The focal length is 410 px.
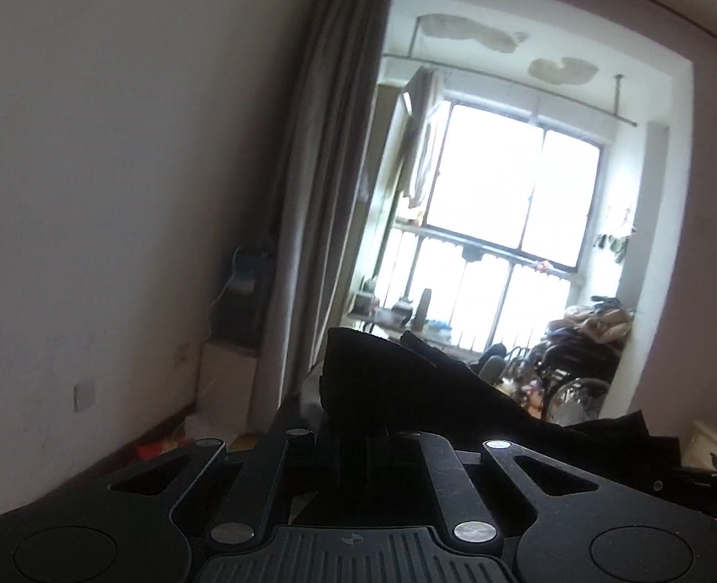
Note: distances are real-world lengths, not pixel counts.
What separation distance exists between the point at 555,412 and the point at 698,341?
871 millimetres

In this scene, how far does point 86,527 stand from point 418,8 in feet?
9.938

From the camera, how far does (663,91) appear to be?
1781 millimetres

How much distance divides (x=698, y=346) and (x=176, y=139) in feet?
7.407

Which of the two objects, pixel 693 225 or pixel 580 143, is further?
pixel 580 143

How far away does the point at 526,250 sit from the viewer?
2848 millimetres

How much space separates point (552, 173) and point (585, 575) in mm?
3192

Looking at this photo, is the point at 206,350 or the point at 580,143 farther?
the point at 580,143

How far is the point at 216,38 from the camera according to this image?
41.74 inches

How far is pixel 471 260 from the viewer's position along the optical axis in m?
2.939

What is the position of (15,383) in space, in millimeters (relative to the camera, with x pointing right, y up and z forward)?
(-862, -214, 740)

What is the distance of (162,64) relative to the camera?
922 mm

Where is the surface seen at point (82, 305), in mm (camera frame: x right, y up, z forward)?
(-748, -27, 928)

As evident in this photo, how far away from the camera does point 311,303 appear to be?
1.627 meters

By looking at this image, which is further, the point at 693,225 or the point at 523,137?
the point at 523,137

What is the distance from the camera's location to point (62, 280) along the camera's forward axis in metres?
0.845

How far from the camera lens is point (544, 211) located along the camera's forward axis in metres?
2.789

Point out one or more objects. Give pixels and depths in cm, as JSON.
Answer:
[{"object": "curtain", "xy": [319, 187], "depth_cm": 154.6}]
